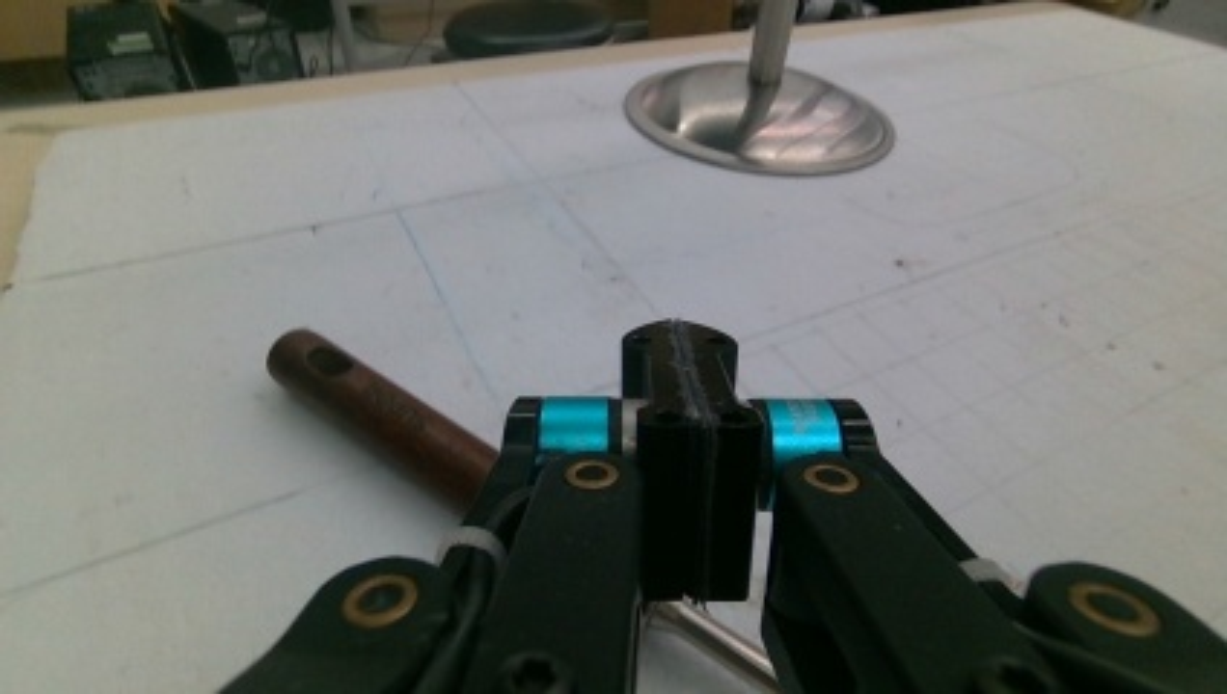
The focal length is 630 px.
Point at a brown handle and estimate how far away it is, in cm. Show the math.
Pixel: (322, 374)
Endpoints: (364, 435), (395, 389)
Span in the image = sqrt((395 - 364)**2 + (435 - 389)**2) = 55 px
Real span ~ 1.4 cm
Distance from the camera = focal length * real span / span in the image = 630 * 1.4 / 55 = 16.0 cm
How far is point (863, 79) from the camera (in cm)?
40.9
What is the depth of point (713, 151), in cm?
30.6
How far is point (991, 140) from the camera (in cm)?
34.5
